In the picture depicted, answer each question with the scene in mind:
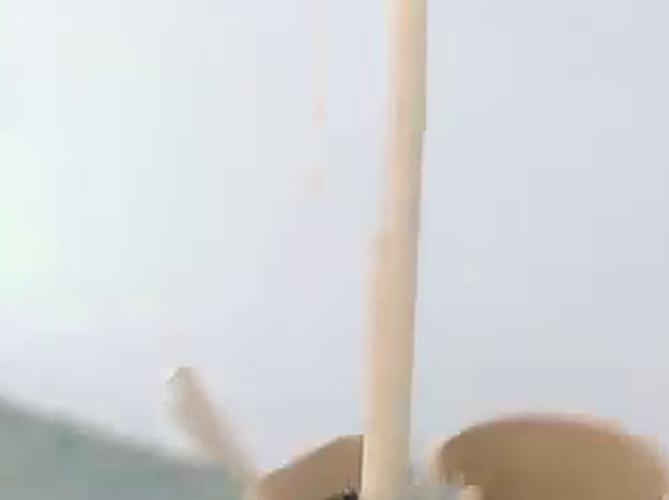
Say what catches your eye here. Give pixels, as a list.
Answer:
- cups (562, 494)

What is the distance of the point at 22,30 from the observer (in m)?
0.654

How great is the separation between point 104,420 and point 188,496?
12.2 cm

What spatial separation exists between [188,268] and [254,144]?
0.104 meters

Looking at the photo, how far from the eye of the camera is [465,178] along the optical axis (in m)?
0.533

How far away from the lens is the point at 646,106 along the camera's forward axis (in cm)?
47.1

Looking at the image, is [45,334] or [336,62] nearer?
[336,62]

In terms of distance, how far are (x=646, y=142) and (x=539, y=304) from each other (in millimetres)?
109

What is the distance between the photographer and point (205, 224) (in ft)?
2.048

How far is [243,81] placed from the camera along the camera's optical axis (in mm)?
582

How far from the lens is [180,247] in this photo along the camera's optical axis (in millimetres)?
640

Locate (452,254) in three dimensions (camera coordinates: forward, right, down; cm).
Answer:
(54.9, 6.8, 0.2)

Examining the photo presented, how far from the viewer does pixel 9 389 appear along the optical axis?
0.747 metres

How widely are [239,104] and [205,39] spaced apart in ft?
0.138

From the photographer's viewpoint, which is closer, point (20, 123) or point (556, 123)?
point (556, 123)

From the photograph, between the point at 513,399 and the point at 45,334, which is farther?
the point at 45,334

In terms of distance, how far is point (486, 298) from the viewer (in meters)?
0.545

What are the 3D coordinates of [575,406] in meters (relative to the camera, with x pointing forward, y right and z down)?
(0.540, 0.139, 0.090)
